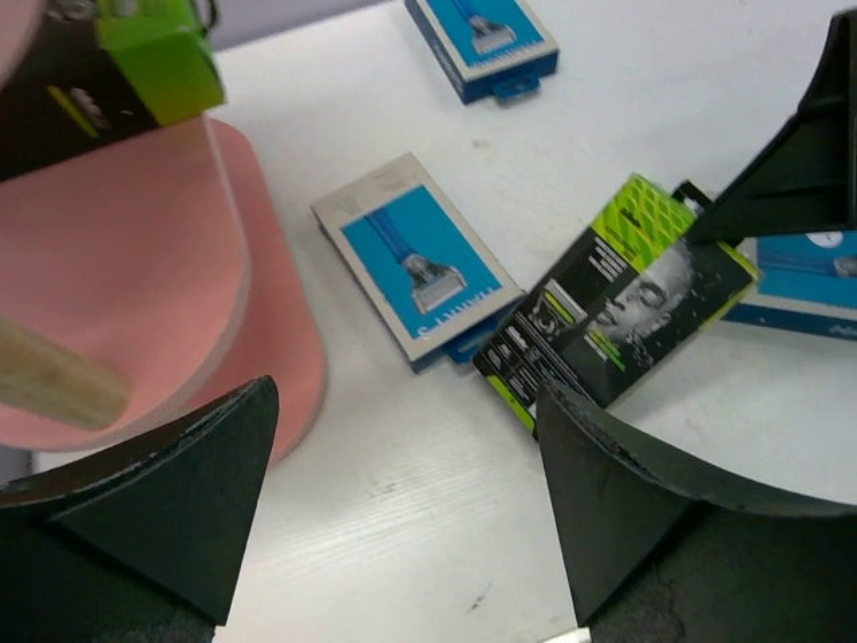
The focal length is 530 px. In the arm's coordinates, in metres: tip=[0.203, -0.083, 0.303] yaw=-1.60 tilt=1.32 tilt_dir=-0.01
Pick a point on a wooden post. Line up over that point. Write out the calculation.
Wooden post: at (51, 382)
Where the gripper would land: (451, 504)
Offset right in the image ≈ -0.153 m
Offset up in the image ≈ 0.020 m
Image right, in the arm's axes = (cos(yaw), sin(yaw)) = (cos(-1.60), sin(-1.60)) = (-0.029, -1.000)
Image up, in the arm's axes = (-sin(yaw), cos(yaw)) = (1.000, -0.029)
Move = offset right × image right + offset up × image up = -0.153 × (-0.029, -1.000) + 0.020 × (1.000, -0.029) = (0.024, 0.152) m
Goal = tip + move = (0.203, -0.083) + (0.024, 0.152) = (0.227, 0.069) m
Distance to move = √(0.024² + 0.152²) = 0.154 m
Already lined up (within 0.02 m)? 0.154 ≥ 0.02, so no
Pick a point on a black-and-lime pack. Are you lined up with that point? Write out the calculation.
Black-and-lime pack: at (632, 288)
Where the gripper would land: (451, 504)
Offset right in the image ≈ 0.122 m
Offset up in the image ≈ 0.119 m
Image right, in the arm's axes = (cos(yaw), sin(yaw)) = (cos(-1.60), sin(-1.60)) = (-0.029, -1.000)
Image up, in the arm's axes = (-sin(yaw), cos(yaw)) = (1.000, -0.029)
Move = offset right × image right + offset up × image up = 0.122 × (-0.029, -1.000) + 0.119 × (1.000, -0.029) = (0.115, -0.125) m
Goal = tip + move = (0.203, -0.083) + (0.115, -0.125) = (0.318, -0.208) m
Distance to move = √(0.115² + (-0.125)²) = 0.170 m
Lined up (within 0.02 m)? 0.170 ≥ 0.02, so no
